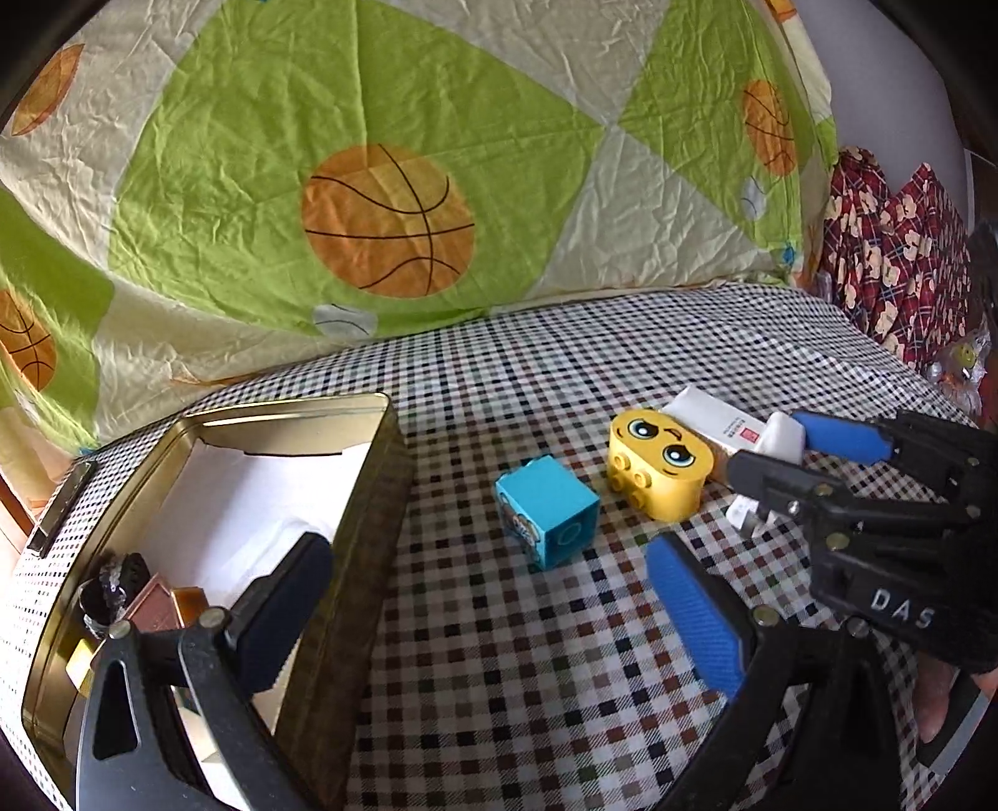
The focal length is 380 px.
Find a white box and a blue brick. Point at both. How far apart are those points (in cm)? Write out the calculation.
White box: at (718, 418), depth ≈ 19.7 cm
Blue brick: at (549, 509), depth ≈ 15.8 cm
Gap across the image ≈ 11.7 cm
Depth gap = 19.7 - 15.8 = 3.9 cm
Distance = √(gap across the image² + depth gap²) = √(11.7² + 3.9²) = 12.3 cm
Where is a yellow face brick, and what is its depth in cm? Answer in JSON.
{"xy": [662, 462], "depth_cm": 17.1}
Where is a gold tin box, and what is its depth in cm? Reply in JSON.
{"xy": [368, 475], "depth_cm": 16.4}
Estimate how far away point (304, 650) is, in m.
0.096
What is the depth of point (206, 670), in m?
0.046
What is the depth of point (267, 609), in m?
0.069
